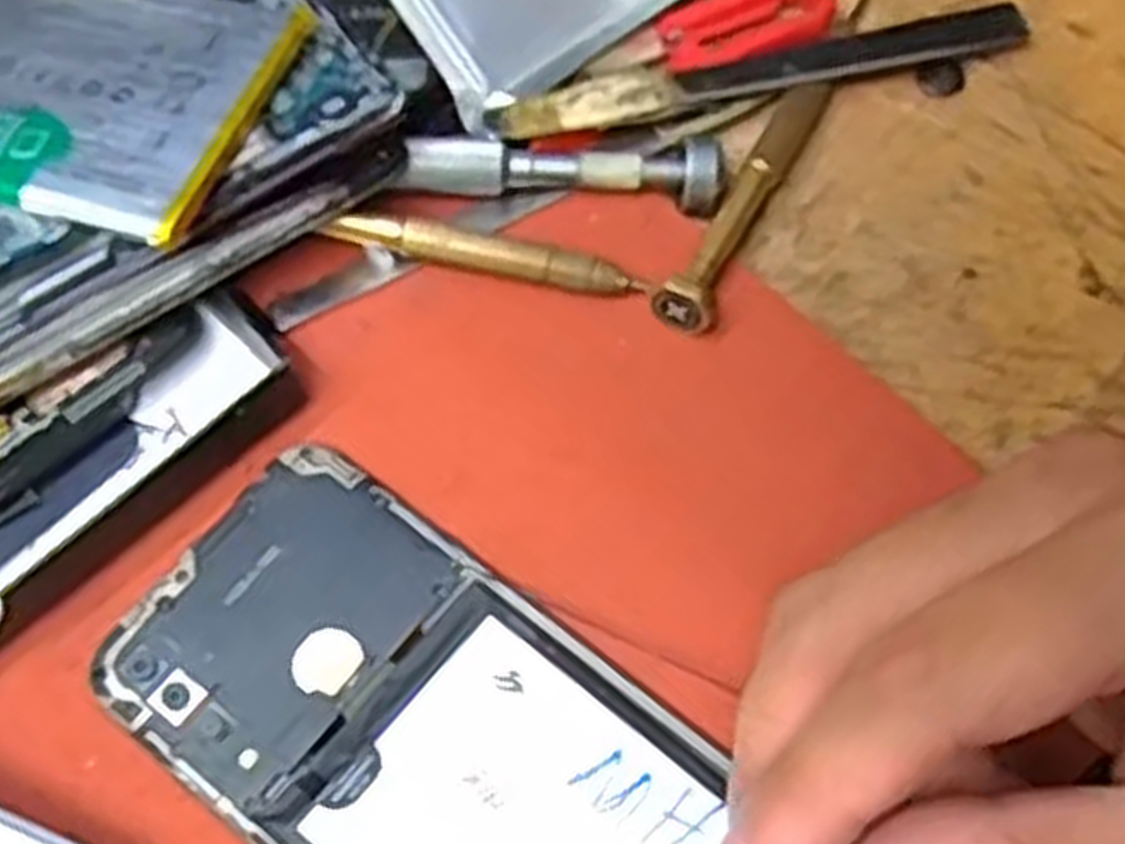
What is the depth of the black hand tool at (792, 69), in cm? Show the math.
Edge pixels: (491, 122), (1026, 27)
Actual span across the view ≈ 12.7 cm
Span in the image = sqrt((1026 - 491)^2 + (122 - 27)^2) = 543 px
Focal length ≈ 1360 px
Depth = focal length * actual span / span in the image = 1360 * 12.7 / 543 = 31.8 cm
